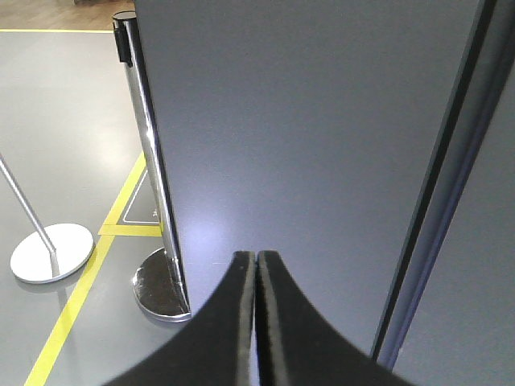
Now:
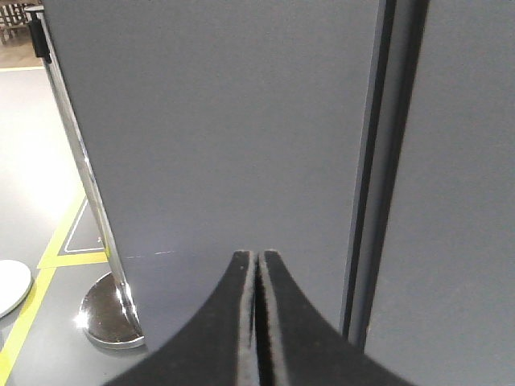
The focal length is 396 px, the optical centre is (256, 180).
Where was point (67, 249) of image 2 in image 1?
[125, 219]
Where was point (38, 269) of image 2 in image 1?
[99, 236]
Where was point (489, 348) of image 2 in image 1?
out of view
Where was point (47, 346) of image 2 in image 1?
[103, 309]
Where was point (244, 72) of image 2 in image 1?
[314, 124]
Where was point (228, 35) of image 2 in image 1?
[304, 92]
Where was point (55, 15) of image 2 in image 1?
[153, 66]
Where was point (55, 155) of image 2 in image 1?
[118, 125]
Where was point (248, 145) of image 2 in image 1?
[309, 184]
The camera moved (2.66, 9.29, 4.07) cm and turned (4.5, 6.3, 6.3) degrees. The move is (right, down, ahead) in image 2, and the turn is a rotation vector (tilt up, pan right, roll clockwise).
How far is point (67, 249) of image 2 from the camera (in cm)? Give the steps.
Same point in image 1: (125, 219)
Lens distortion: small
Corrected for the turn = (125, 219) rotated by (-4.5, -6.3, -6.3) degrees = (80, 271)
Shift in y = 271 - 249 = 22 px
Pixels from centre = 271 - 180 = 91 px
Depth = (focal length * move down - pixels from centre * move ahead) / shift = (396 * 9.29 - 91 * 4.07) / 22 = (3678.84 - 370.37) / 22 = 3308.47 / 22 = 150.4 cm
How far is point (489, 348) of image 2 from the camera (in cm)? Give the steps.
Same point in image 1: out of view, so can't triangulate
Estimated depth ≈ 82.1 cm
